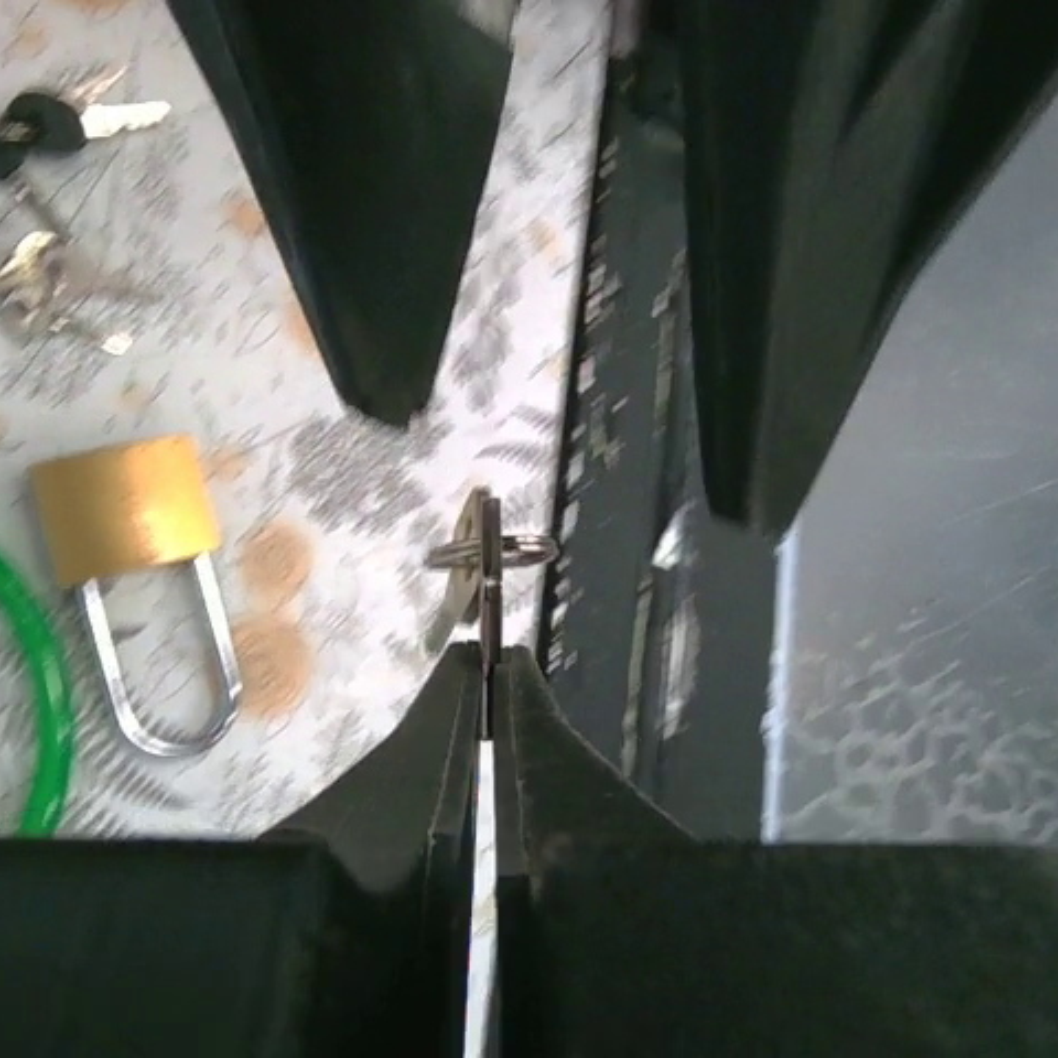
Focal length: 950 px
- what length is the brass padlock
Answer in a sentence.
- Taking its longest dimension, the brass padlock measures about 115 millimeters.
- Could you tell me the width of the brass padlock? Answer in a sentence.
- The real-world width of the brass padlock is close to 47 millimeters.
